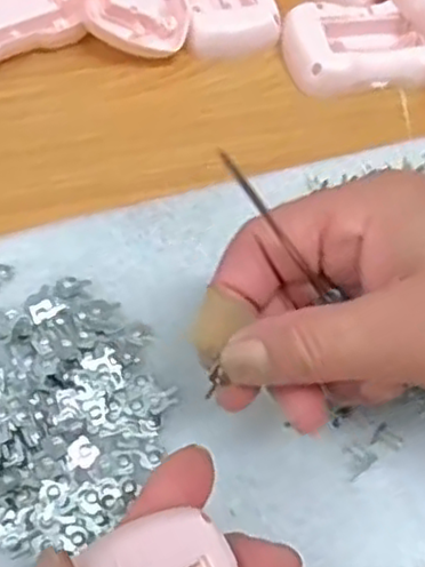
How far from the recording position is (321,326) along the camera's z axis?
23.4 centimetres

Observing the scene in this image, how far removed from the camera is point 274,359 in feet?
0.793

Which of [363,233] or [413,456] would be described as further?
[413,456]

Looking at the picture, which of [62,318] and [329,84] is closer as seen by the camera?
[62,318]

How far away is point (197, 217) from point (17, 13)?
5.95 inches

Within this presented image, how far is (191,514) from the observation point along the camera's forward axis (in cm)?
23.0

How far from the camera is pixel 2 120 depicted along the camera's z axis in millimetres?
382

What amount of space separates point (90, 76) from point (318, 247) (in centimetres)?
20.8

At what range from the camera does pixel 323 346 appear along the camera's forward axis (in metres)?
0.232

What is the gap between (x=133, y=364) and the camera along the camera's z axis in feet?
1.029

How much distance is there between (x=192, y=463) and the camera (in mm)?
260

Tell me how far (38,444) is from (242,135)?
0.616 ft

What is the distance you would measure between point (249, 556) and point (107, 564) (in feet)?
0.158

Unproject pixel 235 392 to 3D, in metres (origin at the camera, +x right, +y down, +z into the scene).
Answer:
(0.008, 0.037, 0.259)

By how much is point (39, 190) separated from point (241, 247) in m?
0.145

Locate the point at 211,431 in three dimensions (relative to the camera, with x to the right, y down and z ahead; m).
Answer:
(0.000, 0.059, 0.306)

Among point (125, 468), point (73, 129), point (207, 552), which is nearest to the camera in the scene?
point (207, 552)

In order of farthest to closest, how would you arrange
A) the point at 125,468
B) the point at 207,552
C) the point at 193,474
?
1. the point at 125,468
2. the point at 193,474
3. the point at 207,552

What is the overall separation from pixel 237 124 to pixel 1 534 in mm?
229

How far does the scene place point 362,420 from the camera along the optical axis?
31.1 cm

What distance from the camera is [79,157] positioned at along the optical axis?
0.375m

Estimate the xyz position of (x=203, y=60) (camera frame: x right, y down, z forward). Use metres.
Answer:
(-0.005, -0.117, 0.416)
